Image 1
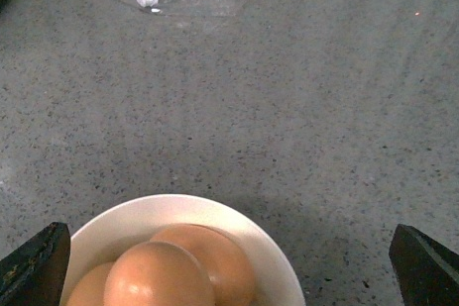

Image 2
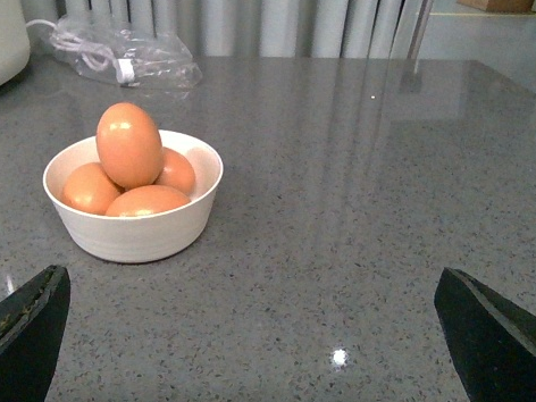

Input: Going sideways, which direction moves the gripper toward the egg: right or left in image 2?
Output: Left.
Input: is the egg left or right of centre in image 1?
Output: Left.
